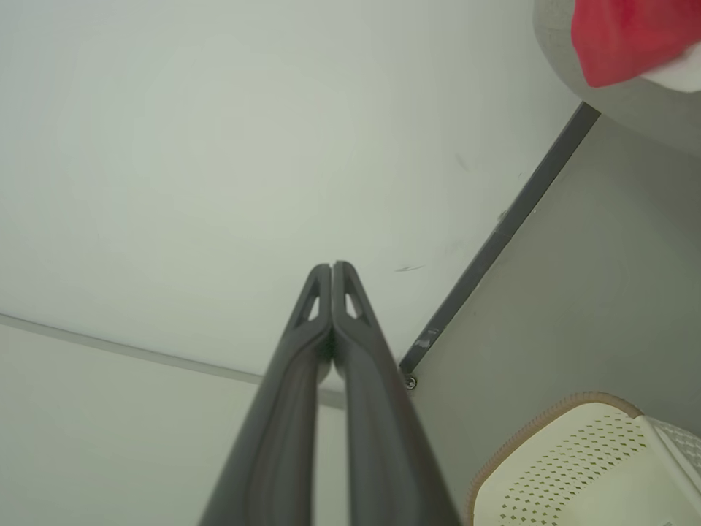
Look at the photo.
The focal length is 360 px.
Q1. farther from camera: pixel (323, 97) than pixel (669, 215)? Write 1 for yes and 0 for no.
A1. 1

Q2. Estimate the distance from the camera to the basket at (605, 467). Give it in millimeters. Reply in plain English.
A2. The camera is separated from the basket at (605, 467) by 481 mm.

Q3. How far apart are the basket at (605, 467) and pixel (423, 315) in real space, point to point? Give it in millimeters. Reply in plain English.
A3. Taking depth into account, the basket at (605, 467) and pixel (423, 315) are 489 mm apart.

